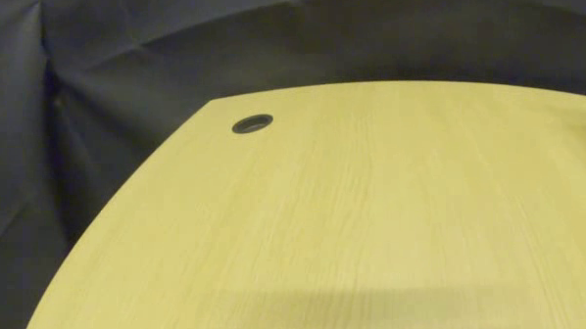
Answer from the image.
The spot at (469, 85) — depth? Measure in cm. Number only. 47.0
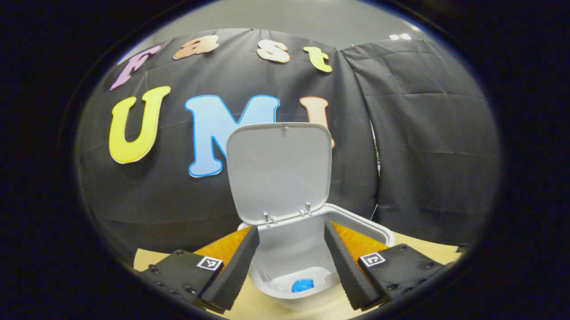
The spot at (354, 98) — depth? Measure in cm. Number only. 63.0
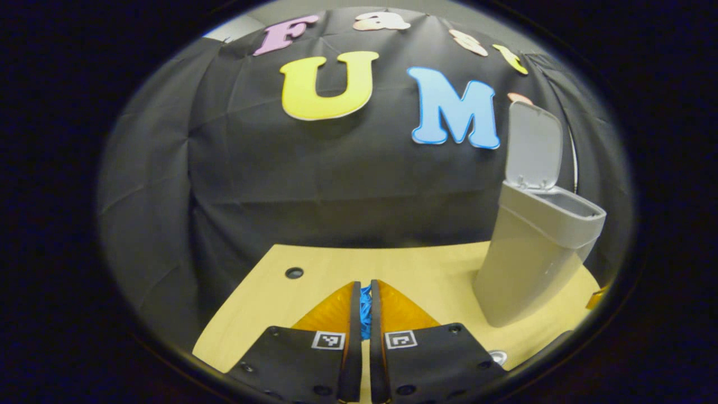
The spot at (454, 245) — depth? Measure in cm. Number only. 59.9
